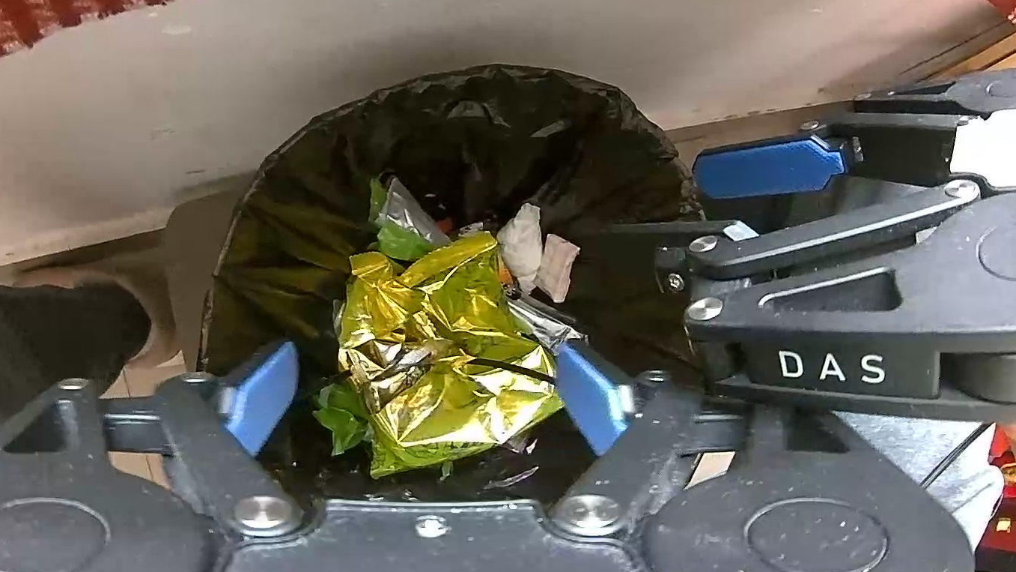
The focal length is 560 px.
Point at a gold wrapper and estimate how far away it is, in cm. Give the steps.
Position in the image: (443, 369)
Endpoints: (349, 373), (517, 324)
Size in the image = √((517 - 349)² + (373 - 324)²) = 175 px
Physical size ≈ 11.2 cm
Distance = focal length · physical size / size in the image = 560 · 11.2 / 175 = 35.8 cm
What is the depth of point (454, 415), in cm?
34.5
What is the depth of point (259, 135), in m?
0.392
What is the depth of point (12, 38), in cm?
12.0
